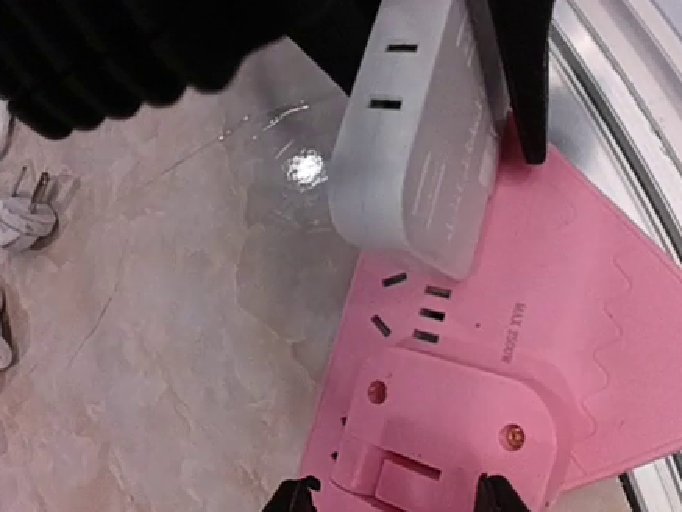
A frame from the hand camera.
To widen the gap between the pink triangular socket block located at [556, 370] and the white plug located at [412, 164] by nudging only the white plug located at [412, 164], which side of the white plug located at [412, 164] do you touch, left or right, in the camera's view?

Right

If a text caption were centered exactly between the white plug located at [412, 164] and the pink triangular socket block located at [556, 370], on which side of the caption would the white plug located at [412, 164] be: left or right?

Left

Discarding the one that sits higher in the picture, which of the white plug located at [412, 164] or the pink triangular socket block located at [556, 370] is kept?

The pink triangular socket block

